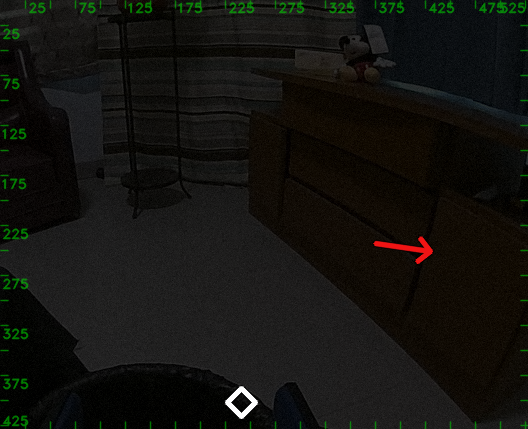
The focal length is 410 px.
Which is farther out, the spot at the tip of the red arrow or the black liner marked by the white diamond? The spot at the tip of the red arrow.
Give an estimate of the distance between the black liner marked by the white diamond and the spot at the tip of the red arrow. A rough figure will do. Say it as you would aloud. Seventy-six centimetres.
